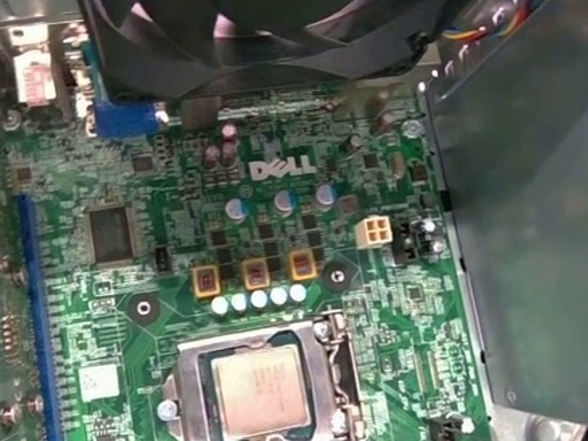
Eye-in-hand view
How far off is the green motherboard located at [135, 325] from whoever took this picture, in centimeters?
Depth: 19.0 centimeters.

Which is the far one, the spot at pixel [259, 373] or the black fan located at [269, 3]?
The spot at pixel [259, 373] is more distant.

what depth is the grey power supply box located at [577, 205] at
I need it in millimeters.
Roughly 165 millimeters from the viewpoint.

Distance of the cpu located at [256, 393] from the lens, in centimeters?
The cpu located at [256, 393] sits about 18.7 centimeters away.

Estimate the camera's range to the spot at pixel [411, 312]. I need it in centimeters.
Looks like 21.2 centimeters.

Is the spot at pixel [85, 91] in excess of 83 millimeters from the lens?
Yes

